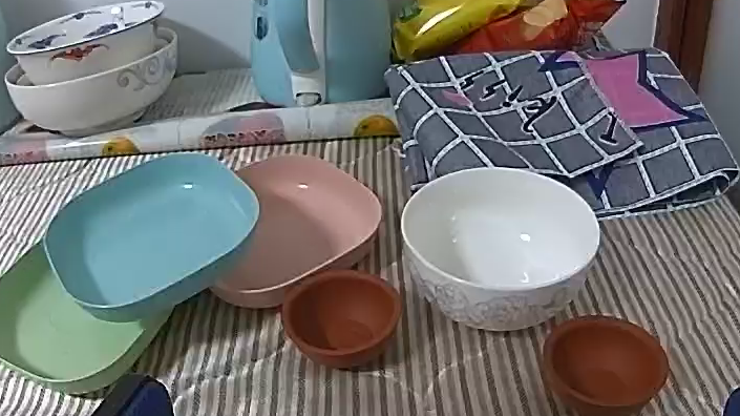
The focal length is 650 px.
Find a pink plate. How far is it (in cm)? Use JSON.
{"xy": [316, 222], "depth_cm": 48.8}
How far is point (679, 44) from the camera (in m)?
0.77
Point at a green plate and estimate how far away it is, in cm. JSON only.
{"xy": [29, 326], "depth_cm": 37.9}
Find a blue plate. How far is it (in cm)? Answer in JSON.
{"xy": [134, 245], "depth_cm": 40.8}
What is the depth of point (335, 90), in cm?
59.9
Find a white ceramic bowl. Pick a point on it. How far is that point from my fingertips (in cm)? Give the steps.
Where the fingertips would meet: pixel (454, 373), depth ≈ 12.9 cm
White ceramic bowl: pixel (502, 245), depth ≈ 43.4 cm
Ahead = object depth − fingertip depth = 43.4 − 12.9 = 30.5 cm
Right of the fingertips ≈ 3.5 cm
Down from the fingertips ≈ -0.3 cm
Distance = √(ahead² + right² + down²) = √(30.5² + 3.5² + (-0.3)²) = 30.7 cm
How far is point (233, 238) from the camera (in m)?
0.40
